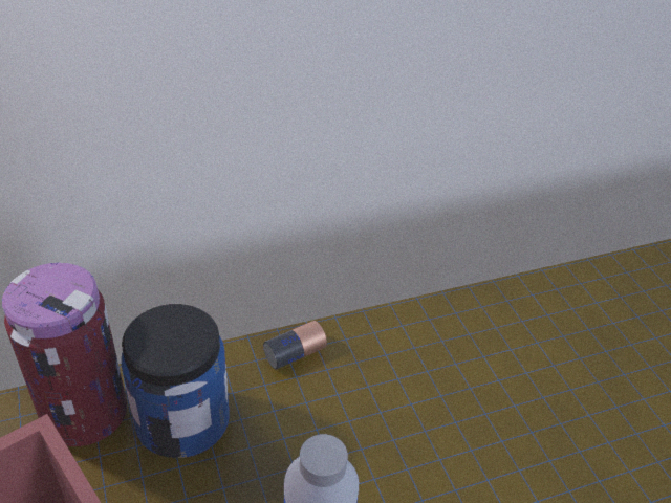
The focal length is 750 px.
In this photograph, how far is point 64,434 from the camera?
568 mm

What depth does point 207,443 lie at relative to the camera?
57.8cm

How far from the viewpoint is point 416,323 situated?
0.702 meters

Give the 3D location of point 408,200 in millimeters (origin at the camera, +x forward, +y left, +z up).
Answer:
(1085, -106, 74)

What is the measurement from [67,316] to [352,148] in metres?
0.559

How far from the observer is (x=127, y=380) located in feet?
1.753

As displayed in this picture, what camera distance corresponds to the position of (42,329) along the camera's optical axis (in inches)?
19.38

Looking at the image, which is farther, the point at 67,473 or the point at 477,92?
the point at 477,92

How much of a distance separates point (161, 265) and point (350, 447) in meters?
0.497

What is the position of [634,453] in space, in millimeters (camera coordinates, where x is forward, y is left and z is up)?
(608, -244, -164)

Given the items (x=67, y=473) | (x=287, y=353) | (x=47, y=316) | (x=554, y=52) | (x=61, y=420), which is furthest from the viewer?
(x=554, y=52)

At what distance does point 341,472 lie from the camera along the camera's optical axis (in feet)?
1.522

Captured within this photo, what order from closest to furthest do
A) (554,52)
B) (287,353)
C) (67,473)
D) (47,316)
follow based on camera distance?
(67,473), (47,316), (287,353), (554,52)

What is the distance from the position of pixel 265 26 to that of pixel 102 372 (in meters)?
0.452

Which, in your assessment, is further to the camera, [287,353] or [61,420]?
[287,353]

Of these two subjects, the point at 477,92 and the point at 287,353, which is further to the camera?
the point at 477,92

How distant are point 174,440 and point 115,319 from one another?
0.518 meters

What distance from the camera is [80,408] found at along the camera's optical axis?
550 millimetres

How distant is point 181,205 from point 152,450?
0.435 meters

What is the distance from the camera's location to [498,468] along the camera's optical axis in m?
0.591

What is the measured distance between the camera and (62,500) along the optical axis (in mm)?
511

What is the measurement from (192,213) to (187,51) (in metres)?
0.226

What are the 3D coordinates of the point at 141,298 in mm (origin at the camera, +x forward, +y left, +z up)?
(1032, 269, -64)
